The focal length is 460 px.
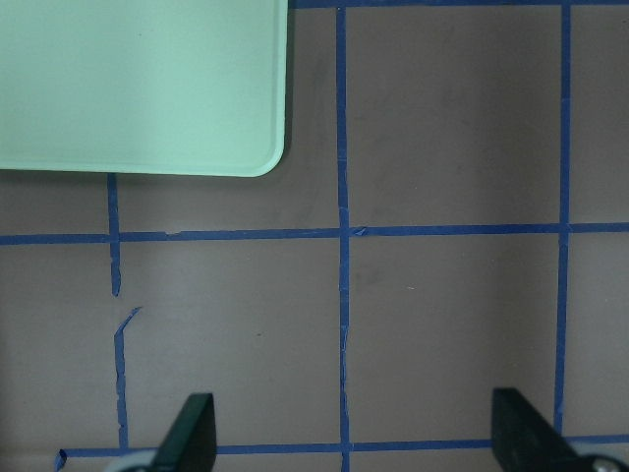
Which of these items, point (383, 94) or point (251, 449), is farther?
point (251, 449)

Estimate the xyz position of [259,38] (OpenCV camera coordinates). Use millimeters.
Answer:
(-57, -204, 468)

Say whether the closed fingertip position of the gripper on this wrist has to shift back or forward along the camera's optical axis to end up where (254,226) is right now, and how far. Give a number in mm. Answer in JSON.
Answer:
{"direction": "forward", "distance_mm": 327}

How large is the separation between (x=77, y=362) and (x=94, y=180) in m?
0.199

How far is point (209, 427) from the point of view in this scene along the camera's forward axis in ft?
0.463

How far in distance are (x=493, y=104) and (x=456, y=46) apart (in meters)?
0.072

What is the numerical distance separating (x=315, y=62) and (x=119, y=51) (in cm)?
20.1

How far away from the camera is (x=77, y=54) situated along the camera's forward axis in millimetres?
464

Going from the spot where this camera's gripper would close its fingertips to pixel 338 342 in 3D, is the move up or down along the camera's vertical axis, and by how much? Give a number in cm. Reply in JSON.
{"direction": "down", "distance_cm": 5.8}

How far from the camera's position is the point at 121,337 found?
49.6 cm

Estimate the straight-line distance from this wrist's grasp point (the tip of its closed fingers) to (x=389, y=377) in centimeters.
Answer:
36.6

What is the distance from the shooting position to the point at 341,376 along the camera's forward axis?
0.505m

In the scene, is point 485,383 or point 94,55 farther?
point 485,383

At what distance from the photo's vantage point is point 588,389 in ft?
1.679

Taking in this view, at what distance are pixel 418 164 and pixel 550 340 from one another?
24.6cm

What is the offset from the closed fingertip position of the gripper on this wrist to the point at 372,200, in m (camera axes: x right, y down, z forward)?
(0.049, -0.098, 0.327)

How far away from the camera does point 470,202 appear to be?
1.607 feet

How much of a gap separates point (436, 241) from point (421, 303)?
7.0cm

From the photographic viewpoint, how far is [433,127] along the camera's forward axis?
0.482 m

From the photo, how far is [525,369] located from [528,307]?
7.0cm

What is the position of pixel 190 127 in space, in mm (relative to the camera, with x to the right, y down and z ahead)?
(-131, -115, 475)

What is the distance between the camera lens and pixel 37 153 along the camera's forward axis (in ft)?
1.553

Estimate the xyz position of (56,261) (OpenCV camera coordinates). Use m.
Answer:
(-0.277, 0.025, 0.486)

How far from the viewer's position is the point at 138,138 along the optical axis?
474 mm
